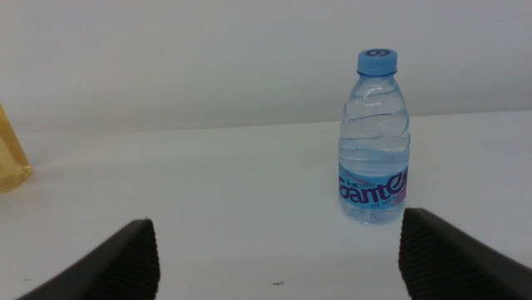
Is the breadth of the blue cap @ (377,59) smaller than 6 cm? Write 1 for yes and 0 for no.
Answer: 1
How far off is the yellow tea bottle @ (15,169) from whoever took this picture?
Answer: ~51.1 cm
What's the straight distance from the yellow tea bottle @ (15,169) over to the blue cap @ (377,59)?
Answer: ~48.4 cm
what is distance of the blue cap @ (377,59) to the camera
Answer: ~30.4 cm
